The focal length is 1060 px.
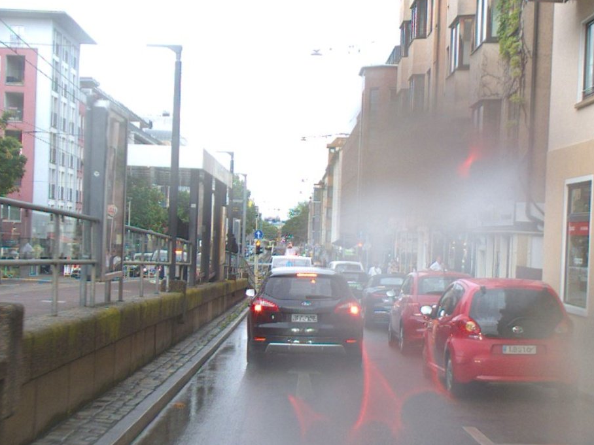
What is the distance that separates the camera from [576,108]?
2177 centimetres

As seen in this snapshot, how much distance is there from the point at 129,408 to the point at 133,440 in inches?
47.9

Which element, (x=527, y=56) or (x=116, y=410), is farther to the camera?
(x=527, y=56)

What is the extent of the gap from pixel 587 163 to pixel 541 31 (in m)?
7.05

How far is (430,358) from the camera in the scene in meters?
15.2

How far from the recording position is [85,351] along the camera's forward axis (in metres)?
9.35

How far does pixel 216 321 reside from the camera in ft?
86.1

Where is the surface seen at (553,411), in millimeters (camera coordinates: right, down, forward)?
(2941, 2061, 11955)

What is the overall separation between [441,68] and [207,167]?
22.5 metres

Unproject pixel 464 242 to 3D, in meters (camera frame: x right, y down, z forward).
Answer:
(5.52, 0.63, 34.77)

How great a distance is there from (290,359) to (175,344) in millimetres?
2862

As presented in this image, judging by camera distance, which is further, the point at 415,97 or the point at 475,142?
the point at 415,97

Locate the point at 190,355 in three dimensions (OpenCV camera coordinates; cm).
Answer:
(-167, 201, 1669)

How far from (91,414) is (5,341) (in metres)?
2.95

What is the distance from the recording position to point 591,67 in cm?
2147

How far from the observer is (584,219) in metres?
20.9

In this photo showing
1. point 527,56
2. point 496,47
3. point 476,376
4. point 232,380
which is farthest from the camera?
point 496,47

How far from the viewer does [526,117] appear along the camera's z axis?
26949mm

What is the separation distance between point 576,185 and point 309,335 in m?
8.76

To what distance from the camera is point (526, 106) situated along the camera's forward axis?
26.9m

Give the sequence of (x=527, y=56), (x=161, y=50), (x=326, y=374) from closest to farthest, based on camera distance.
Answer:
(x=326, y=374) < (x=161, y=50) < (x=527, y=56)

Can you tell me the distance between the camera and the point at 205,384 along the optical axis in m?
13.5

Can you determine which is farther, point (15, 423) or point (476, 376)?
point (476, 376)
